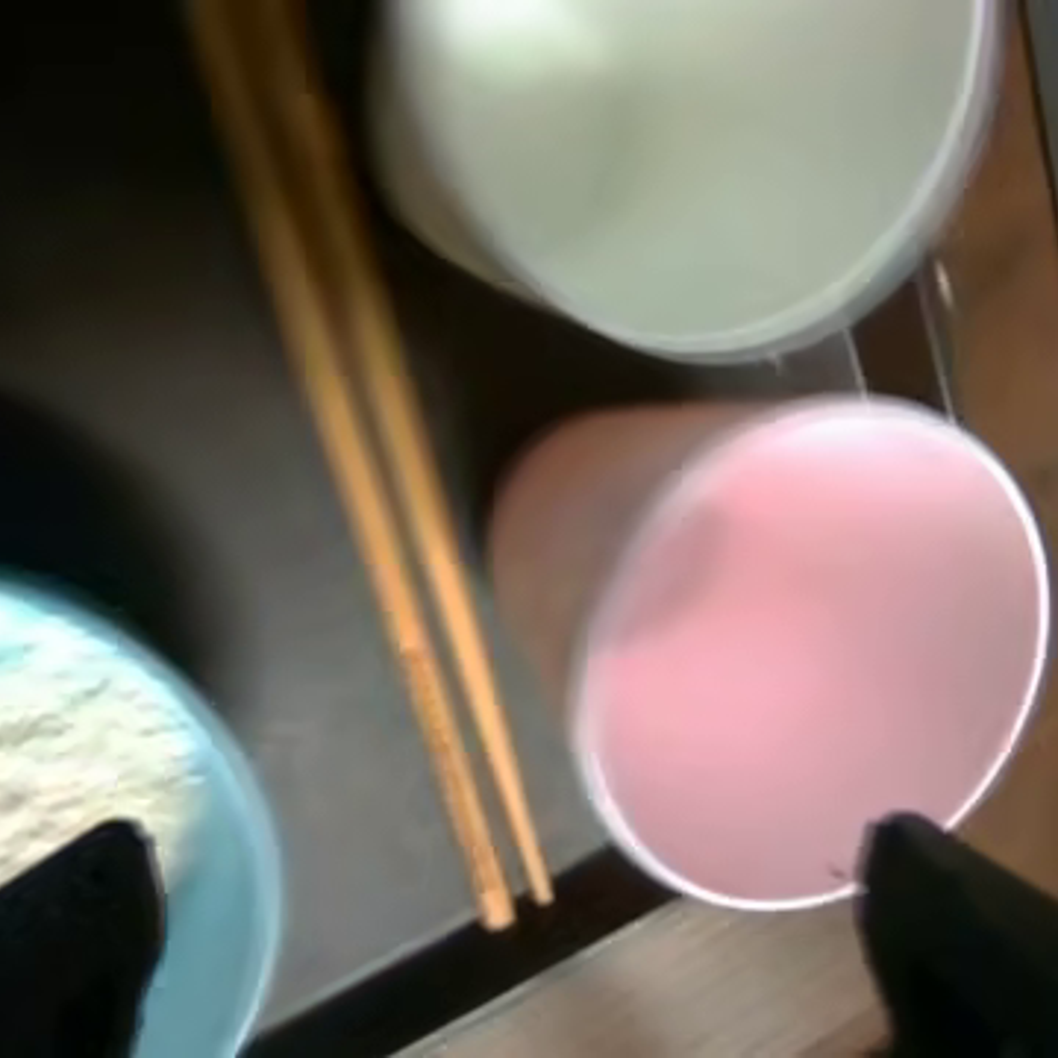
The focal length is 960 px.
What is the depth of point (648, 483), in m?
0.126
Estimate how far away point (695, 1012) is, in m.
0.253
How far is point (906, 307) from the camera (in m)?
0.218
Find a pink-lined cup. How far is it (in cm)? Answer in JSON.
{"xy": [841, 674], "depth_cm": 16.6}
